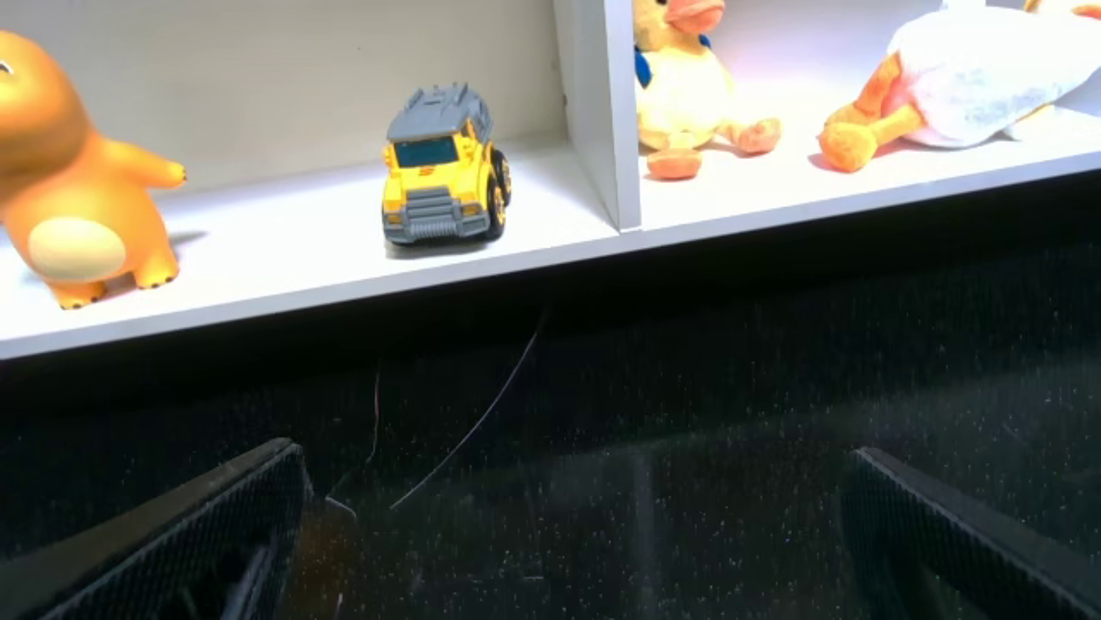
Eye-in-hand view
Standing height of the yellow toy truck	2.7 inches
